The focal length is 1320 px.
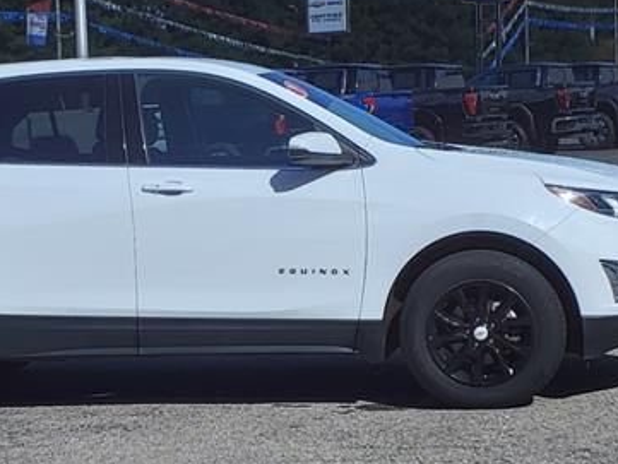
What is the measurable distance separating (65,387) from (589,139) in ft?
79.0

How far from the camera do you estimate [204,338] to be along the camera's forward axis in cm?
652

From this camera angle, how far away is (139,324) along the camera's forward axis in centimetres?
653

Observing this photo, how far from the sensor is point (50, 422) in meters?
6.62

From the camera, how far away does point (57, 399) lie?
7.20m

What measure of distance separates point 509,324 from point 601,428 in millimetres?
680

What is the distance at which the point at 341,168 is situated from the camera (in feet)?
21.2

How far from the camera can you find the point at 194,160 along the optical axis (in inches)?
258

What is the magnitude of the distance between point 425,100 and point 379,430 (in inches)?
752

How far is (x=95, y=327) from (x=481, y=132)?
63.4ft

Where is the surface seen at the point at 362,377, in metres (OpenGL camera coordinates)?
(0.30, -0.82, -7.48)

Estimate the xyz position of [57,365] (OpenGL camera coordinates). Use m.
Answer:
(-1.59, -0.84, -8.26)

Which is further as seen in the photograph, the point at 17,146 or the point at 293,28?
the point at 293,28

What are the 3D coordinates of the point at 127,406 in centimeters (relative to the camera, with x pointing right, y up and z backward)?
(-95, -92, -690)

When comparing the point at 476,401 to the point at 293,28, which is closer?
the point at 476,401

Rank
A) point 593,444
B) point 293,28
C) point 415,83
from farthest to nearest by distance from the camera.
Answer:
1. point 293,28
2. point 415,83
3. point 593,444

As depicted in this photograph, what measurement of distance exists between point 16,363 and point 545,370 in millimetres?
3106

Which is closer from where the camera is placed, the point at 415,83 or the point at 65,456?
the point at 65,456

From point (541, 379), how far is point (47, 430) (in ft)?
7.92

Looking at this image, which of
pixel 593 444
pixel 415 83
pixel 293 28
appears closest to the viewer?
pixel 593 444

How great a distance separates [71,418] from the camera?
668 centimetres

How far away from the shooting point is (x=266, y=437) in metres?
6.12

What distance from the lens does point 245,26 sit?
2459 inches
